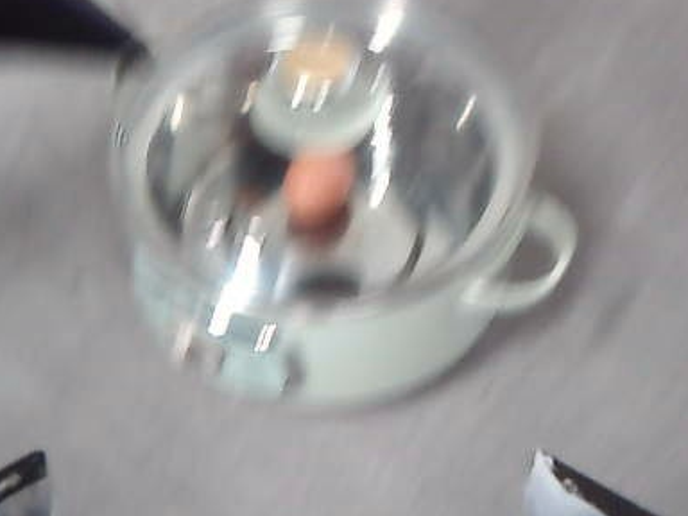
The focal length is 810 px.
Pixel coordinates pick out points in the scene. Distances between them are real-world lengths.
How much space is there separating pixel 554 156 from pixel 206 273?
0.322m

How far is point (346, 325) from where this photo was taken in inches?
16.07

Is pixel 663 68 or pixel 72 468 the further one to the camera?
pixel 663 68

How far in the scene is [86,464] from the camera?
19.59 inches

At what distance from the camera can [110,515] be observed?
0.480m

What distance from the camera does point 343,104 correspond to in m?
0.423

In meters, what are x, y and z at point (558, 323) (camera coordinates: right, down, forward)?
(0.144, 0.045, 0.555)

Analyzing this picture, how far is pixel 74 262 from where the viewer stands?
58.1 centimetres

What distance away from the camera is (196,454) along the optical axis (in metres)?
0.502

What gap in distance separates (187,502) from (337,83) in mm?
266

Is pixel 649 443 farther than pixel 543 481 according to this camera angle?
Yes

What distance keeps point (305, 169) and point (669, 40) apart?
36.2 cm

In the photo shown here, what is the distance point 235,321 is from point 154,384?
14.4 cm

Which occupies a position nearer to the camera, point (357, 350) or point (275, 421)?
point (357, 350)

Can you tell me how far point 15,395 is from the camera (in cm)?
52.4

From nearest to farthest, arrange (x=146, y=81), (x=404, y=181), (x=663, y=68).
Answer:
(x=146, y=81)
(x=404, y=181)
(x=663, y=68)

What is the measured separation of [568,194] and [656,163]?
0.072m

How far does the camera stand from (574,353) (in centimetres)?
54.3

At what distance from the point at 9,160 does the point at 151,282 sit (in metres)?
0.266

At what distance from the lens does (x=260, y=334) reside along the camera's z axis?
415 mm

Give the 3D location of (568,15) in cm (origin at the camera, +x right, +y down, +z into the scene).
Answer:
(18.9, -20.4, 71.6)

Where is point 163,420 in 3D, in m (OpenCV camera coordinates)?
(-0.117, 0.106, 0.515)

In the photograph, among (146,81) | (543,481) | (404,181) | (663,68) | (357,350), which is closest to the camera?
(543,481)
